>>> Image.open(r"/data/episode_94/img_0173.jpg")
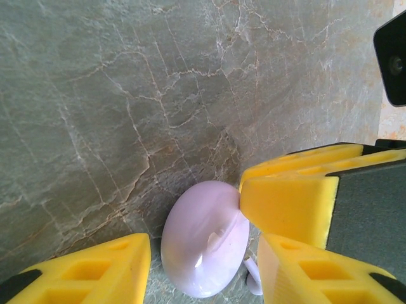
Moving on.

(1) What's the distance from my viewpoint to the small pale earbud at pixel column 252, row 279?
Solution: About 16.0 centimetres from the camera.
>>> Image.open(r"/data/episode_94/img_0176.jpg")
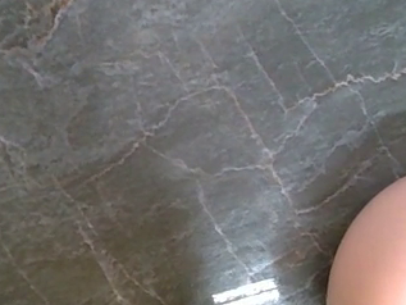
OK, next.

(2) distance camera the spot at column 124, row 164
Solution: I'd say 8.5 centimetres.
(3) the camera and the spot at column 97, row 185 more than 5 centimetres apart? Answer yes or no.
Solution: yes
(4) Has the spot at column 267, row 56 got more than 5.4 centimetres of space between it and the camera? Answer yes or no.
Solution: yes
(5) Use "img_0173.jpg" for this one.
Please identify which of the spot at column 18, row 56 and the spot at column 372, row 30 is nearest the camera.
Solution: The nearer one is the spot at column 18, row 56.
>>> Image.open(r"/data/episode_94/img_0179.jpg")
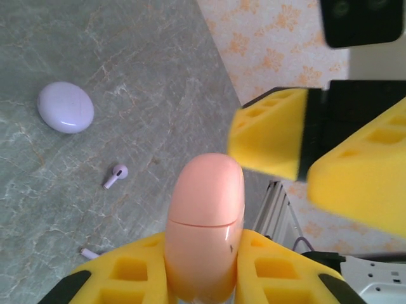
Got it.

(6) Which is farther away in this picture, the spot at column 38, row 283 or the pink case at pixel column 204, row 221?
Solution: I think the spot at column 38, row 283.
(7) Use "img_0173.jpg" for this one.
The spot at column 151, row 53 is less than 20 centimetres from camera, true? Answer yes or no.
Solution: yes
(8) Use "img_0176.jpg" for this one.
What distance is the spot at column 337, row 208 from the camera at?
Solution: Close to 10.2 centimetres.
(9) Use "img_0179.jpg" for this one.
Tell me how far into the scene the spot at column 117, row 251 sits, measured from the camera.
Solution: The camera is 7.5 centimetres from the spot at column 117, row 251.
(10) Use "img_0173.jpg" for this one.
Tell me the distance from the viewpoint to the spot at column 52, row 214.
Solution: About 7.3 centimetres.
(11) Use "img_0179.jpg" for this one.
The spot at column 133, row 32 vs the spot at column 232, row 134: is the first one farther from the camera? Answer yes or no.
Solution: yes
